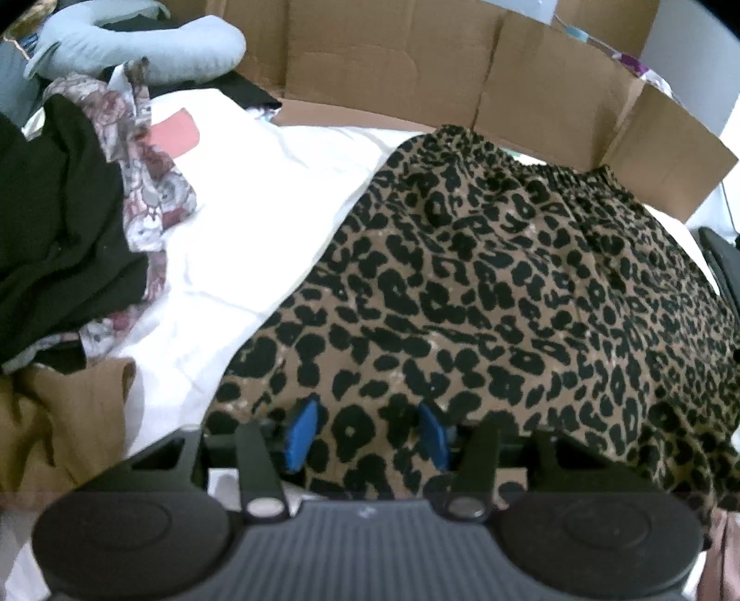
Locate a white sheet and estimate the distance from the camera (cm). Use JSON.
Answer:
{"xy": [259, 222], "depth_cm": 24.3}

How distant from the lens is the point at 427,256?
0.23m

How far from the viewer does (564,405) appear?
192 mm

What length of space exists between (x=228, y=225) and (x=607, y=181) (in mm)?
476

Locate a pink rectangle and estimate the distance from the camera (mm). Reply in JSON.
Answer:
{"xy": [178, 137], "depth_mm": 241}

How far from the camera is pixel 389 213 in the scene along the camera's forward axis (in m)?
0.25

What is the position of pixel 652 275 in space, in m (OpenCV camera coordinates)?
(0.299, -0.060, 0.271)

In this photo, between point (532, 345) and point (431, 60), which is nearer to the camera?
point (532, 345)

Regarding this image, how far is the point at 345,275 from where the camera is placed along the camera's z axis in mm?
230

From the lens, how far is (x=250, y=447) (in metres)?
0.08

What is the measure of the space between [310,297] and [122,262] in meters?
0.12

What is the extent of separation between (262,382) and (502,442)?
11.7 cm

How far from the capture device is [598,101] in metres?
0.32

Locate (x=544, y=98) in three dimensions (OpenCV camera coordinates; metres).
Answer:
(0.243, -0.326, 0.354)

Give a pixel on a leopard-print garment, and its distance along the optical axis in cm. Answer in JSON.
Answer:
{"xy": [486, 296], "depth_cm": 22.6}

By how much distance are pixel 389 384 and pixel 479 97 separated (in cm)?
43.8

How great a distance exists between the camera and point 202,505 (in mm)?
57

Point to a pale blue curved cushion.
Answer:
[139, 46]

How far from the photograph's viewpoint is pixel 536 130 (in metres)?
0.40

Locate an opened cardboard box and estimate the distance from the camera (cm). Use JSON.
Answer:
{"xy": [463, 70], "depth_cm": 35.9}

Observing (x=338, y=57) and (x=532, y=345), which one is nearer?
(x=532, y=345)

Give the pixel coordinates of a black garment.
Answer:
(60, 222)

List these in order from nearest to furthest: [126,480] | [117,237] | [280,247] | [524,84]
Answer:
[126,480] → [117,237] → [280,247] → [524,84]
